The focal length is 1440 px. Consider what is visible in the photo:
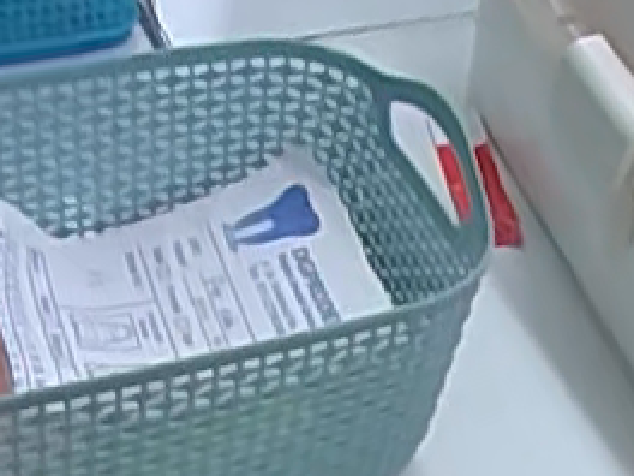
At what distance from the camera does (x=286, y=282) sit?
16.27 inches

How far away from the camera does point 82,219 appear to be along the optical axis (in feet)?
1.419

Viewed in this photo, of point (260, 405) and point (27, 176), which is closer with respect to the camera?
point (260, 405)

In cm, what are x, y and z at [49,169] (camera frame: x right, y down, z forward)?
(-7.6, -1.9, 41.5)

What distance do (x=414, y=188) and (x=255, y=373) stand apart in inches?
3.94

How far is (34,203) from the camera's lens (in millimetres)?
419

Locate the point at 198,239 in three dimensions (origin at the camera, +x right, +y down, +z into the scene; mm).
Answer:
(-35, 0, 428)

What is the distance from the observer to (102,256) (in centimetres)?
42.2

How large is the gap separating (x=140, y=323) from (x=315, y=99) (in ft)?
0.274

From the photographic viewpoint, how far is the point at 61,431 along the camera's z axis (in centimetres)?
31.6

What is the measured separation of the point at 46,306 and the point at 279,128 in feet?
0.289

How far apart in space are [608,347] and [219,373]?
0.187 meters

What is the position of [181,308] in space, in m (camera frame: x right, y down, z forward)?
(-0.037, 0.020, 0.398)

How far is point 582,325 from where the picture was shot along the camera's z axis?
47.6 centimetres

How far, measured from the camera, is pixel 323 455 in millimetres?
365

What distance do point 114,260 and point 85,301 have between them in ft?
0.062

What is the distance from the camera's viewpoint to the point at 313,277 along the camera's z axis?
1.353 feet

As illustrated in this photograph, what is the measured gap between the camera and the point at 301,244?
415 mm

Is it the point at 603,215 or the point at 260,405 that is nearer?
the point at 260,405
